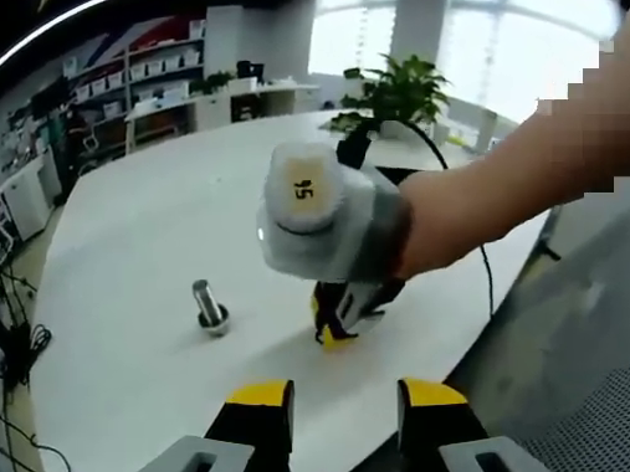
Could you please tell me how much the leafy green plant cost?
I'm afraid I can't tell the plant's price from the photo.
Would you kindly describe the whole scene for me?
An arm reaches over a large white table where a small metallic cylinder with a wider base stands, and two yellow-tipped gripper fingers show at the bottom edge. Behind the table are leafy green plants, shelves holding white containers, and bright windows.
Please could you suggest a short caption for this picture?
Reaching over a white table
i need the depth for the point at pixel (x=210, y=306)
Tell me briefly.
About 25.1 cm.
